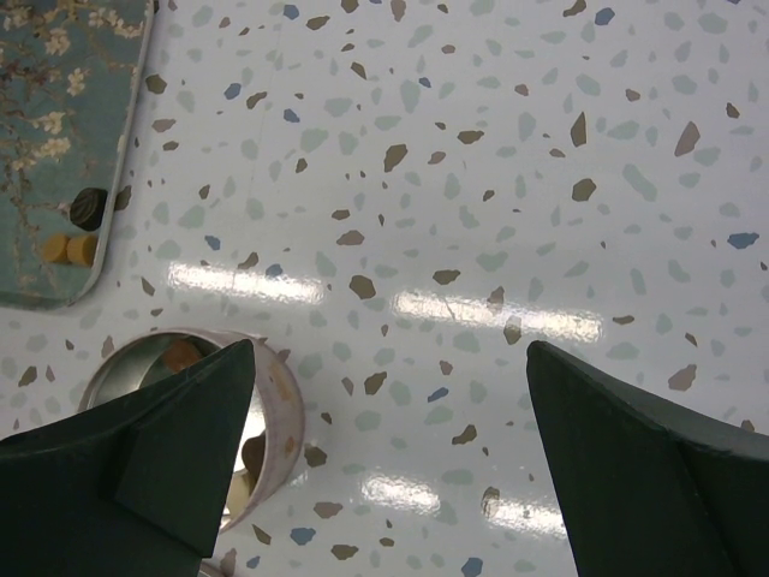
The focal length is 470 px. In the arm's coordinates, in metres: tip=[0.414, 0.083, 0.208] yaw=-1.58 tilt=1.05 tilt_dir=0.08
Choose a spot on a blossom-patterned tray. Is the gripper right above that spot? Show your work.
Blossom-patterned tray: at (70, 53)
Going straight down, the gripper lands at: (432, 366)
Offset right in the image ≈ -0.307 m
Offset up in the image ≈ 0.266 m
Image right, in the arm's axes = (cos(yaw), sin(yaw)) = (cos(-1.58), sin(-1.58)) = (-0.009, -1.000)
Image up, in the arm's axes = (-sin(yaw), cos(yaw)) = (1.000, -0.009)
Move = offset right · image right + offset up · image up = -0.307 · (-0.009, -1.000) + 0.266 · (1.000, -0.009) = (0.269, 0.305) m
New position = tip + move = (0.414, 0.083) + (0.269, 0.305) = (0.683, 0.388) m
Distance to move = √(0.269² + 0.305²) = 0.407 m
Lined up (within 0.02 m)? 0.407 ≥ 0.02, so no
